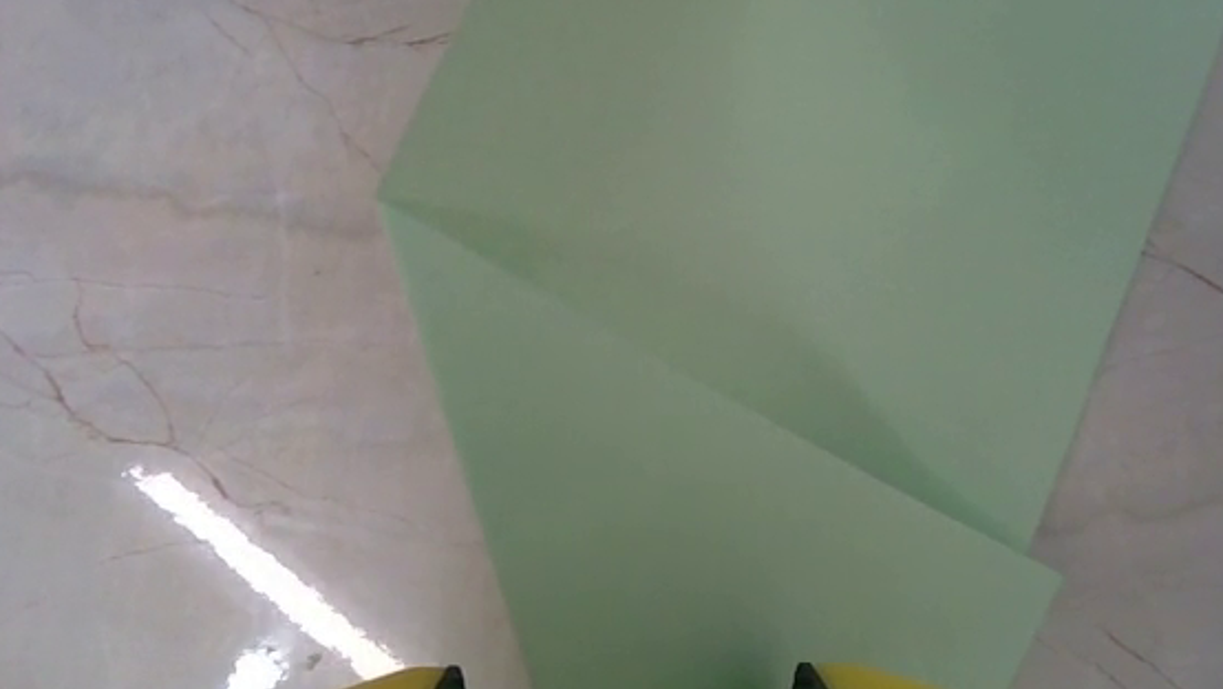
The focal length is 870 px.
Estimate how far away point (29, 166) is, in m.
0.128
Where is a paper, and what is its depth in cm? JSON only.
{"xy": [802, 184], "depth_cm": 11.7}
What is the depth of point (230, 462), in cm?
12.5
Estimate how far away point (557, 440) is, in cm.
11.9
